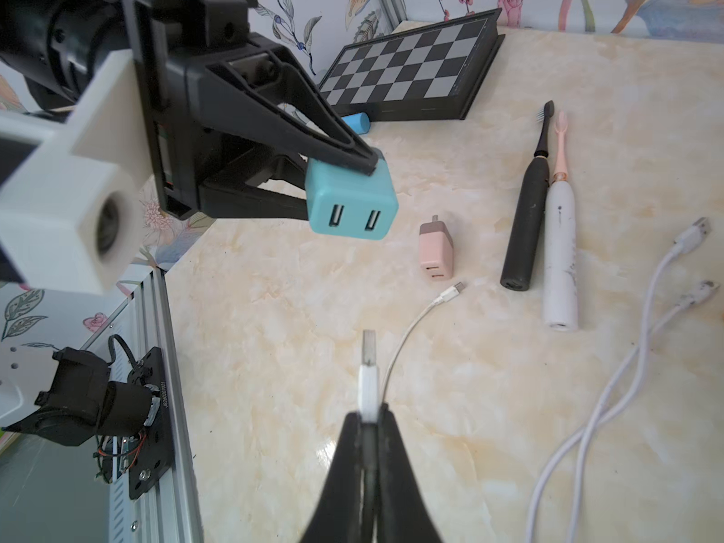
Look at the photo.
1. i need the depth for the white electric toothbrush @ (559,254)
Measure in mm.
Roughly 257 mm.
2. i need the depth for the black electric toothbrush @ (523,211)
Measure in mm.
Roughly 289 mm.
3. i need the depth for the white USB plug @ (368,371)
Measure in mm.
Roughly 92 mm.
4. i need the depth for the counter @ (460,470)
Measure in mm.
Roughly 246 mm.
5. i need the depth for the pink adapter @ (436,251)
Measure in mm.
Roughly 295 mm.
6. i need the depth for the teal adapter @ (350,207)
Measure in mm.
Roughly 137 mm.
